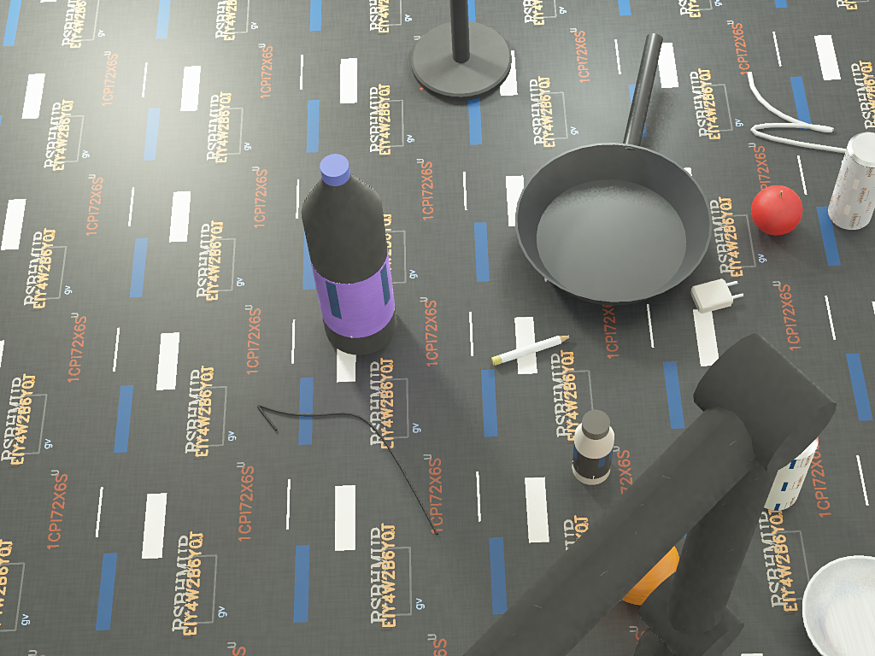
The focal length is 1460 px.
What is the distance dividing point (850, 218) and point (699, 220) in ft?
0.60

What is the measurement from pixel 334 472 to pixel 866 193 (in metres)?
0.71

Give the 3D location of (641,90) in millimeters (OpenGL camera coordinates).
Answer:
(261, 304, -1874)

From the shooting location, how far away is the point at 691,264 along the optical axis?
1762 millimetres

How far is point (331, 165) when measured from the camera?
4.962ft

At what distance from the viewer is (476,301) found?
1787 millimetres

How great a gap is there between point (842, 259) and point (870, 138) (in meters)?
0.16

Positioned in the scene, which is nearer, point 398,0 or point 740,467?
point 740,467

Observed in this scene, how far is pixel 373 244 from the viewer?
158.4cm

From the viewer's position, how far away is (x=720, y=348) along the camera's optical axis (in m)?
1.74

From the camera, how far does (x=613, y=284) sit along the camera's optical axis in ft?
5.86

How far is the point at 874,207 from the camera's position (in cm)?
179.2

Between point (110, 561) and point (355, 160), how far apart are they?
61.3 cm

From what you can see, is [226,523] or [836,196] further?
[836,196]

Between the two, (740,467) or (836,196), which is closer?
(740,467)

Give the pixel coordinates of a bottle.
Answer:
(349, 259)

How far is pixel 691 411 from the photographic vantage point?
5.557 ft

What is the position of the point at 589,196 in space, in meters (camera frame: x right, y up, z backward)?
(0.193, 0.168, -1.858)
